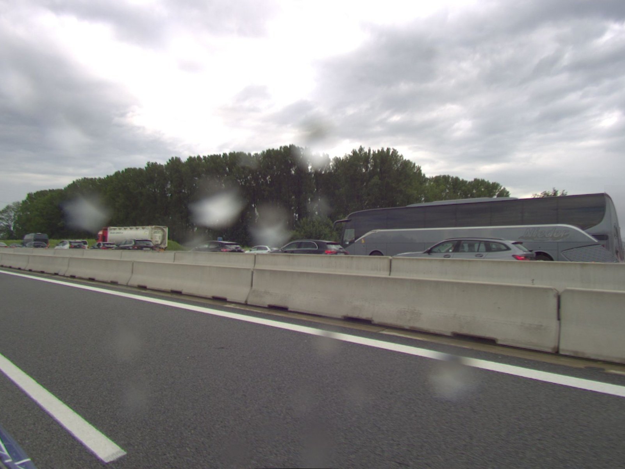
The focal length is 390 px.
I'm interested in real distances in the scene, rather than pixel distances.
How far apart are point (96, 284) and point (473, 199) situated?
56.3 ft

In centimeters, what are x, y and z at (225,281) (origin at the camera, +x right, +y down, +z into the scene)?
(-216, 112, 956)

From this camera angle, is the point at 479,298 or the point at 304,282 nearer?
the point at 479,298

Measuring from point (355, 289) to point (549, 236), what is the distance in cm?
1402

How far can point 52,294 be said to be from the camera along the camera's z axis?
435 inches

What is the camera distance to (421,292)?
636 centimetres

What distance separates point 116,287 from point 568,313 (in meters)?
12.3

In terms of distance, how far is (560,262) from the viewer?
8.94 m

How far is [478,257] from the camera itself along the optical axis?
11.9 m

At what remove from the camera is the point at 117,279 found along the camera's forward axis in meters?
13.3

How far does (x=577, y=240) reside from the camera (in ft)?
54.8

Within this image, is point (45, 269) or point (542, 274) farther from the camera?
point (45, 269)

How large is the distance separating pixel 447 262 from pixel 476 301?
16.3 feet

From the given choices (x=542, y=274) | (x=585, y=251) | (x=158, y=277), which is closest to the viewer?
(x=542, y=274)

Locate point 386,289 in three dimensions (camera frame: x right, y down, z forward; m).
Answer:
(1.27, 0.92, 6.75)

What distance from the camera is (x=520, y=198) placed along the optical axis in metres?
18.2

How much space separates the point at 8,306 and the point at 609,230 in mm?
20477

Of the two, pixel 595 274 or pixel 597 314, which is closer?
pixel 597 314

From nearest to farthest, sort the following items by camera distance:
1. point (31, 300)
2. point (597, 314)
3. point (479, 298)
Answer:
point (597, 314) → point (479, 298) → point (31, 300)

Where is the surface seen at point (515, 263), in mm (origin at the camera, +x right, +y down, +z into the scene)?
(4870, 671, 9531)

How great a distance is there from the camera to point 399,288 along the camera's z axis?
657cm

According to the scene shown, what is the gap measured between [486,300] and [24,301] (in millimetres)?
10810

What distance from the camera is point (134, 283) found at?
12.4 m
